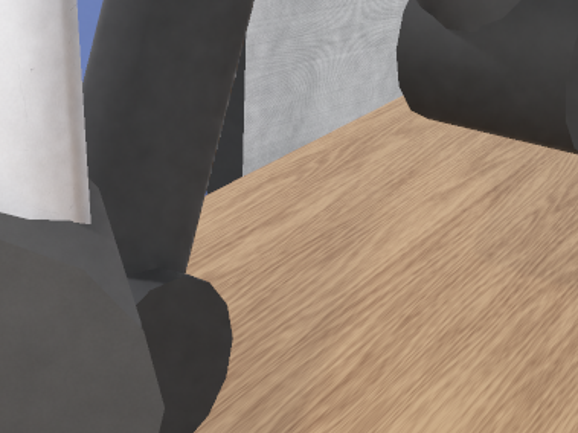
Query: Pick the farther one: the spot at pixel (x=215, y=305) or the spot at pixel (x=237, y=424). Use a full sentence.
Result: Of the pair the spot at pixel (x=215, y=305) and the spot at pixel (x=237, y=424), the one farther out is the spot at pixel (x=237, y=424).
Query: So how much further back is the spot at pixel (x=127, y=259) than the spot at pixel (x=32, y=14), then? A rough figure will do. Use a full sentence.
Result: The front-to-back separation from the spot at pixel (x=32, y=14) back to the spot at pixel (x=127, y=259) is 21 cm.
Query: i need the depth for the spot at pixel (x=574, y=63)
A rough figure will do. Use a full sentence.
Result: The camera sees the spot at pixel (x=574, y=63) at a depth of 52 cm.
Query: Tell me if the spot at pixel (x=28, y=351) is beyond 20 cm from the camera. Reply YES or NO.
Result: YES
